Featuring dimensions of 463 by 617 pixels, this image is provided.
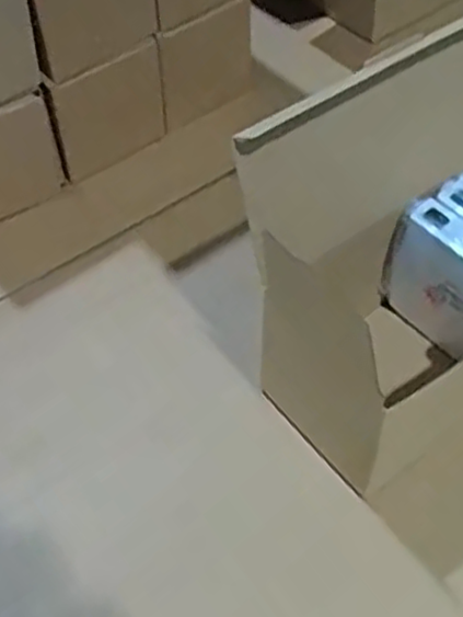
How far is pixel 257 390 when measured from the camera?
496 millimetres

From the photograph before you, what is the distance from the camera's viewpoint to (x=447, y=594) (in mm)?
419

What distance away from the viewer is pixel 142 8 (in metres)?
0.541

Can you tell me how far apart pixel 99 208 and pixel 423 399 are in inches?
10.83

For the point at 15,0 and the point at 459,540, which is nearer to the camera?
the point at 459,540

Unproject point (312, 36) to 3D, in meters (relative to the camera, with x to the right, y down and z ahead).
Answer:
(0.077, -0.260, 0.729)

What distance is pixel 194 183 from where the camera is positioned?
1.969 feet

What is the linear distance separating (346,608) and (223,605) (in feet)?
0.202

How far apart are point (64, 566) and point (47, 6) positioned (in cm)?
34.5

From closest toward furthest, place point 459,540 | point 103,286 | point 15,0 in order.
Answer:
1. point 459,540
2. point 15,0
3. point 103,286

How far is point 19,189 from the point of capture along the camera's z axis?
0.571 meters

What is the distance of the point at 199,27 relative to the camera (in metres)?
0.588

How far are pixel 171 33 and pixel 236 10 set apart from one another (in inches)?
2.45

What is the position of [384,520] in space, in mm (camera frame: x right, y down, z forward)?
(81, 112, 440)

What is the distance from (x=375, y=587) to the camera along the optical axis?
1.378ft

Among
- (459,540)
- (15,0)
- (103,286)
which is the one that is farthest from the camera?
(103,286)

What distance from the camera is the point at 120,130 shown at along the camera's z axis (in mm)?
605

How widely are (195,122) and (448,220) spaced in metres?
0.271

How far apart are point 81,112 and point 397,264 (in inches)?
10.21

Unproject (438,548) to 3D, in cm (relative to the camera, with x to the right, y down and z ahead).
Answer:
(10.7, 12.4, 43.2)

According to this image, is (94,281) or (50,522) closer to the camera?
(50,522)

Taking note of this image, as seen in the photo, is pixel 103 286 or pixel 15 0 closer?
pixel 15 0

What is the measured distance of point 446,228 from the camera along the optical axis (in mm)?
441
